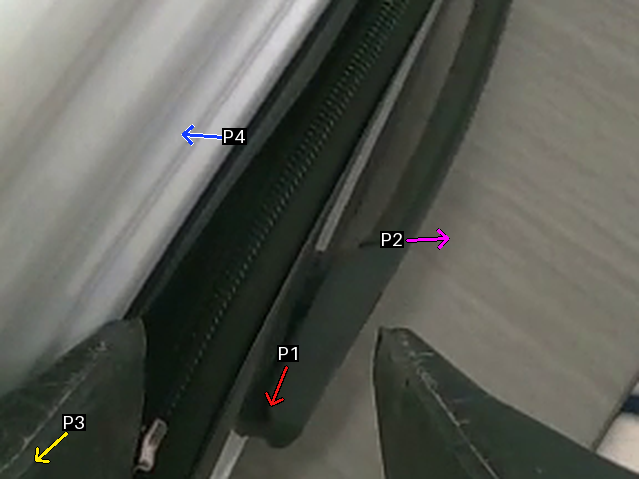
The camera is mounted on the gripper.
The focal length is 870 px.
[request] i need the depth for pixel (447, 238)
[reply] 11.7 inches.
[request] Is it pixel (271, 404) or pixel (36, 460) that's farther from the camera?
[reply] Pixel (271, 404).
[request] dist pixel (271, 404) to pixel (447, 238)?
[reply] 5.5 inches.
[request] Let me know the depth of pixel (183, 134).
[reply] 5.4 inches.
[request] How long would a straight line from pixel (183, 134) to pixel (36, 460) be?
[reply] 2.5 inches.
